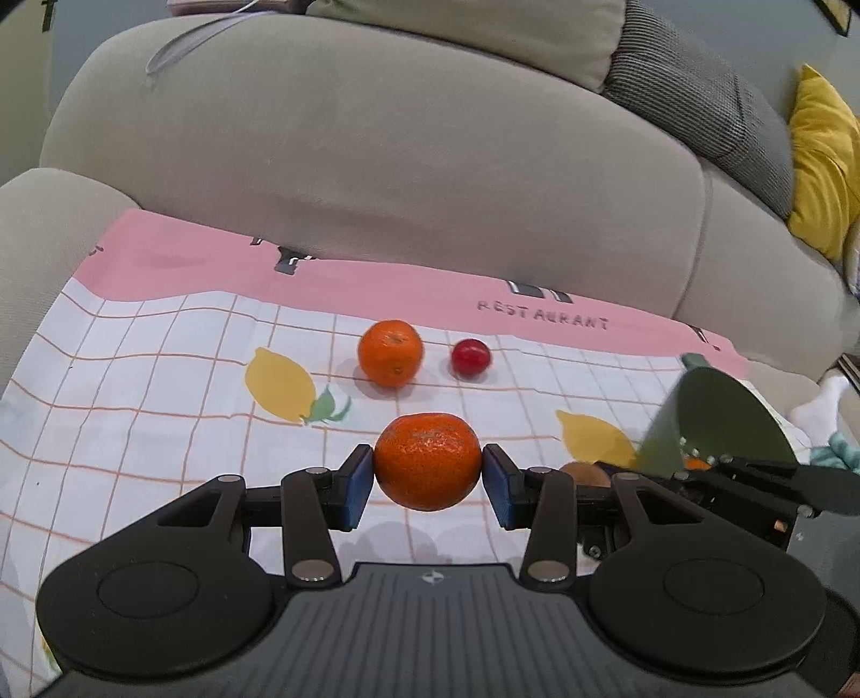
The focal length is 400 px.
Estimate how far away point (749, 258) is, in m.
0.522
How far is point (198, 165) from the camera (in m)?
0.356
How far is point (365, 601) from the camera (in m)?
0.054
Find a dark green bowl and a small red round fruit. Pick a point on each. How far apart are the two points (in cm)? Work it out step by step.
Dark green bowl: pixel (715, 419), depth ≈ 30.1 cm
Small red round fruit: pixel (470, 358), depth ≈ 30.8 cm
Offset across the image ≈ 23.9 cm
Depth offset = 30.8 - 30.1 = 0.7 cm
Straight-line distance = √(offset across the image² + depth offset²) = √(23.9² + 0.7²) = 23.9 cm
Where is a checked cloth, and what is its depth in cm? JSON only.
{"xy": [160, 407], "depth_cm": 22.2}
